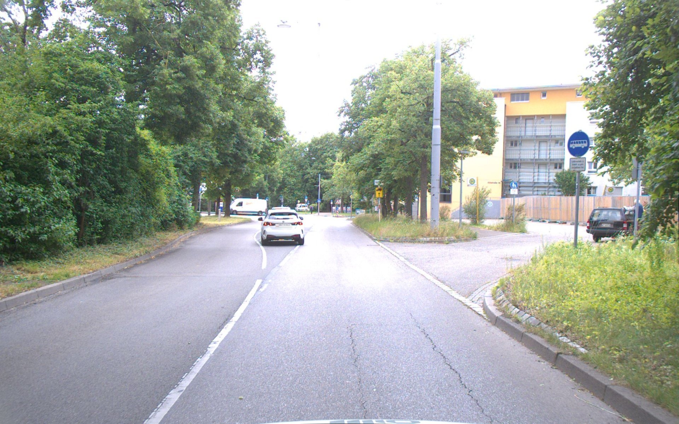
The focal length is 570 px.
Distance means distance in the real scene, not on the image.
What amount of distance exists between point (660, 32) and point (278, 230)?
18839mm

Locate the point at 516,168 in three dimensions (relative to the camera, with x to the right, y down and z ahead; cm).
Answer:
(2178, -483, 7240)

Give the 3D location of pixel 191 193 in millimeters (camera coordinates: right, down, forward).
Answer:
(-9890, -946, 36708)

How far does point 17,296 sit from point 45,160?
13.8 ft

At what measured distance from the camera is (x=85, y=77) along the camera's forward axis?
50.4 ft

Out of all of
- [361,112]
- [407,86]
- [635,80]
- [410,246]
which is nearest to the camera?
[635,80]

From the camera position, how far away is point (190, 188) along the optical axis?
35.0 m

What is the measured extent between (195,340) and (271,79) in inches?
715

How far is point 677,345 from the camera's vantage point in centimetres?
575

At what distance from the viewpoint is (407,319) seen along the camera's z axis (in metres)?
8.11

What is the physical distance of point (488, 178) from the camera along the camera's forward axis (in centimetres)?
7021

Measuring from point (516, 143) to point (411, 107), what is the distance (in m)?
47.8

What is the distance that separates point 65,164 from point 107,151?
1385 millimetres

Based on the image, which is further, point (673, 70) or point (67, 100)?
point (67, 100)

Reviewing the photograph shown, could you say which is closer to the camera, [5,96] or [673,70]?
[673,70]

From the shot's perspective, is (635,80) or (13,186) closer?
(635,80)

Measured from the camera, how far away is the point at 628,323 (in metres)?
6.57

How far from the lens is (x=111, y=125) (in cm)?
1548

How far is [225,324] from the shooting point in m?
7.72

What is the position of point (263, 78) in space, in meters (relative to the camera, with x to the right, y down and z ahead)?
(-3.29, -5.01, 23.14)

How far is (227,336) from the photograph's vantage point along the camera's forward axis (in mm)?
6967

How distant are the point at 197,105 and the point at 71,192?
6132mm

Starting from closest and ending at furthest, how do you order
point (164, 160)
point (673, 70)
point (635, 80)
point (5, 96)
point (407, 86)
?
point (673, 70) < point (635, 80) < point (5, 96) < point (164, 160) < point (407, 86)
